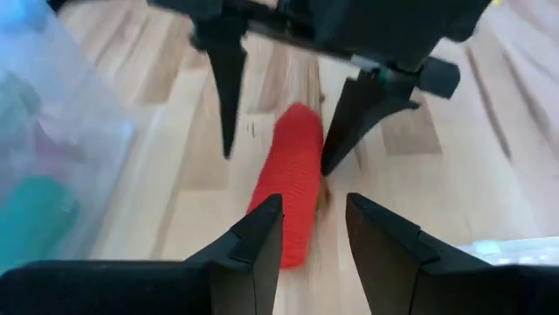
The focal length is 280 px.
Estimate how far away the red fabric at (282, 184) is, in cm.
19.6
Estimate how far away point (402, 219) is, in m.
0.081
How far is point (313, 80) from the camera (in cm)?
29.8
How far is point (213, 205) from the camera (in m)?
0.235
